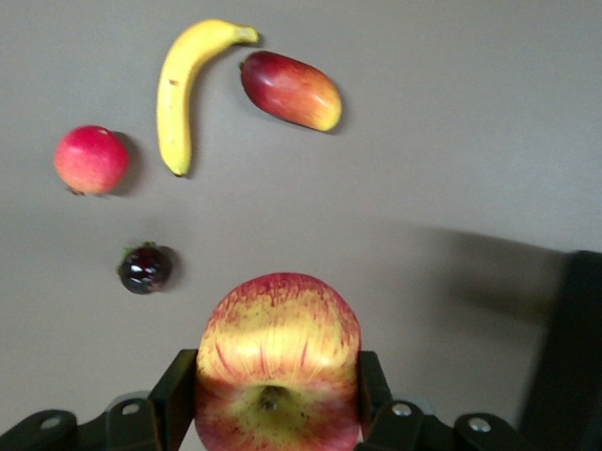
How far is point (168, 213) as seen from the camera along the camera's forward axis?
0.518 m

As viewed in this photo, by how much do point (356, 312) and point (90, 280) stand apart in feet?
1.158

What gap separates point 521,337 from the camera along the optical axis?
19.59 inches

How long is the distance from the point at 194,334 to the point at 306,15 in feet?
1.379

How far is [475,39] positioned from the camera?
1.503ft

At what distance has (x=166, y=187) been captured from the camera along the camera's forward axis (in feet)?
1.686

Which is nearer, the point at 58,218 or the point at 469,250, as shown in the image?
the point at 469,250

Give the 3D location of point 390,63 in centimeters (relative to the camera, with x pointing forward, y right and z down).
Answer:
(47.0, 10.4, -18.8)

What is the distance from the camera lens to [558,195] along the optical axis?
472mm

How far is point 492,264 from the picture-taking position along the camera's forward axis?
0.490 metres

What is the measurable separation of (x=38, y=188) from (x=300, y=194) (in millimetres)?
344

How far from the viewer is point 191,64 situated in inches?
18.16

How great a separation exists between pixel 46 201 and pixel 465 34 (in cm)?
55.6

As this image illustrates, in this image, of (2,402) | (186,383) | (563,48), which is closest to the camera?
(186,383)

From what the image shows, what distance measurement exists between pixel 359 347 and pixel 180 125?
0.394m

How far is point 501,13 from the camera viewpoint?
452 mm

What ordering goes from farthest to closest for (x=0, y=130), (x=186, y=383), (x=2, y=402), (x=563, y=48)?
(x=2, y=402) > (x=0, y=130) > (x=563, y=48) > (x=186, y=383)

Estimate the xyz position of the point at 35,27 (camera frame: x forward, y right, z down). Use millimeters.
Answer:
(500, -328, -244)

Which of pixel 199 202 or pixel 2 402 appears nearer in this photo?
pixel 199 202

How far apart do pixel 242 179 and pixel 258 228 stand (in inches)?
2.48

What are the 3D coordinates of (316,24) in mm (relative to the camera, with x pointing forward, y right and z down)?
(472, 18, -233)

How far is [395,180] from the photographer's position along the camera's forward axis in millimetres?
487

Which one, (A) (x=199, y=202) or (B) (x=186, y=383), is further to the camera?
(A) (x=199, y=202)
